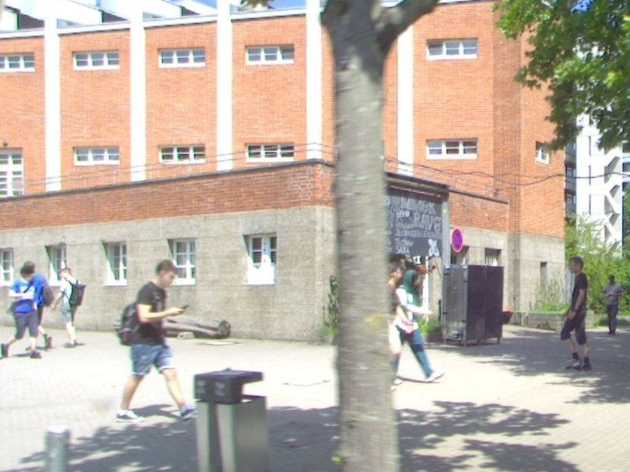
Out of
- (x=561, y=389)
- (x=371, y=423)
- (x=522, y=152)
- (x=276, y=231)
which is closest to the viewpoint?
(x=371, y=423)

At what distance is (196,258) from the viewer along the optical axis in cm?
2073

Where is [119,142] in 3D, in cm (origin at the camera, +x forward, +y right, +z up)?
(2978, -685, 321)

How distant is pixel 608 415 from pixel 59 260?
2161 cm

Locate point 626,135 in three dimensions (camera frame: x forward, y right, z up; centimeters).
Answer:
(1101, 477, 154)

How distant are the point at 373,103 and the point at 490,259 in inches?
867

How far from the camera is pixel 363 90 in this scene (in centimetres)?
299

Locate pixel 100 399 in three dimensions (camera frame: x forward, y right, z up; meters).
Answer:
(10.83, -2.81, -2.14)

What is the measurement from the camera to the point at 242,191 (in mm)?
19782

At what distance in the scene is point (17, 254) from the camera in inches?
1065

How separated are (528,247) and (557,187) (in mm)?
3211

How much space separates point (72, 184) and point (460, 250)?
16.4 metres

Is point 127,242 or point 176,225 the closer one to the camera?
point 176,225

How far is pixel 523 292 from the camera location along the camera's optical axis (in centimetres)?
2440

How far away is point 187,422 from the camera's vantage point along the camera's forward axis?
28.8 feet

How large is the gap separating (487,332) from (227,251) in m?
7.00

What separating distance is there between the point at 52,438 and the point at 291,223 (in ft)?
35.7

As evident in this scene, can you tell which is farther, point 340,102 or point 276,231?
point 276,231

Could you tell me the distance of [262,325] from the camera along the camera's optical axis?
19.1 metres

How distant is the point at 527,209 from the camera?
24867 millimetres

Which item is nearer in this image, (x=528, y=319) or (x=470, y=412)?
(x=470, y=412)

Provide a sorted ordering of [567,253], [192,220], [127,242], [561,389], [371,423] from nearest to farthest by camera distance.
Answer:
1. [371,423]
2. [561,389]
3. [192,220]
4. [127,242]
5. [567,253]

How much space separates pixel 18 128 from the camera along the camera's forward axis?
31.0 metres
